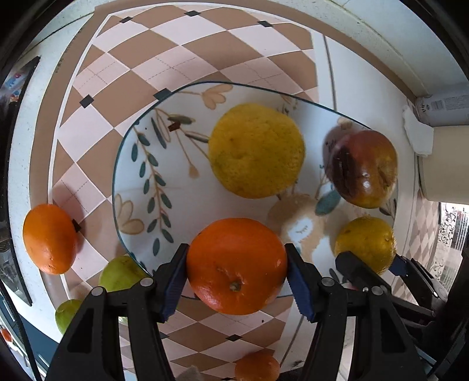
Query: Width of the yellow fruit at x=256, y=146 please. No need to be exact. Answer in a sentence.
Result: The yellow fruit at x=256, y=146 is approximately 5 cm in width.
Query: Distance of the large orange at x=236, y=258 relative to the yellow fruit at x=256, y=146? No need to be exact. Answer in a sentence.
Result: Measured point to point, the yellow fruit at x=256, y=146 and the large orange at x=236, y=258 are 6 cm apart.
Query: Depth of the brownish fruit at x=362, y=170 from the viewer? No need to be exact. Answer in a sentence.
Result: The depth of the brownish fruit at x=362, y=170 is 10 cm.
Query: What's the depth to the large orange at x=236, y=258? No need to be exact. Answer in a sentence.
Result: The camera sees the large orange at x=236, y=258 at a depth of 9 cm.
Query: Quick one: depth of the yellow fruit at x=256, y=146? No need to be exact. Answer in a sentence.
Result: In camera coordinates, the yellow fruit at x=256, y=146 has a depth of 8 cm.
